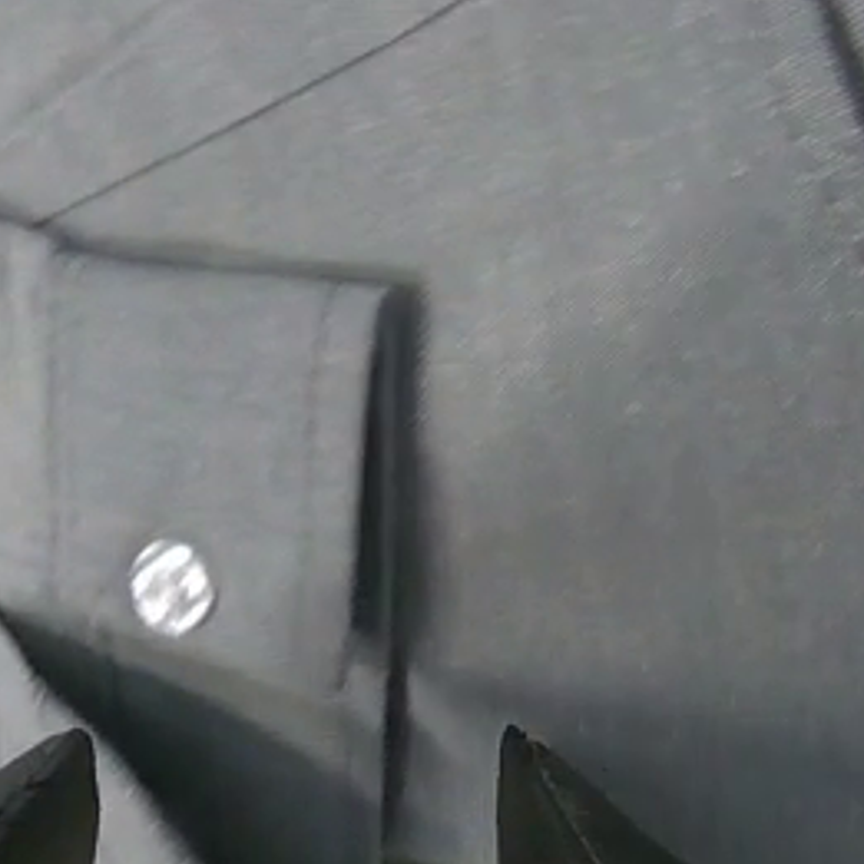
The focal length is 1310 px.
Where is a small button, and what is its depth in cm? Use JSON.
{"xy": [167, 580], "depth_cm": 18.5}
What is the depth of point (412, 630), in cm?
16.4
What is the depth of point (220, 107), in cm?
15.5
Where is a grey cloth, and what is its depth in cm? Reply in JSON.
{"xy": [852, 196], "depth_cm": 11.3}
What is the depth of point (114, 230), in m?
0.17
